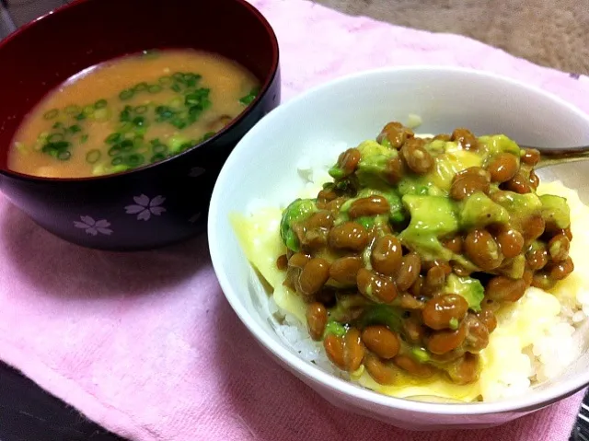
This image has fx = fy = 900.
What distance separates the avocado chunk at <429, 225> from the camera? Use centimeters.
28.5 centimeters.
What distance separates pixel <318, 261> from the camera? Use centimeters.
29.2 centimeters.
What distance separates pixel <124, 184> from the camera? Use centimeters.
32.1 centimeters.
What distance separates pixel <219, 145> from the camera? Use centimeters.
33.2 centimeters.
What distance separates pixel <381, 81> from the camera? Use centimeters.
35.8 centimeters.
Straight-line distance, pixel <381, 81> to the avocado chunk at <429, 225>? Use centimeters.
9.3 centimeters.
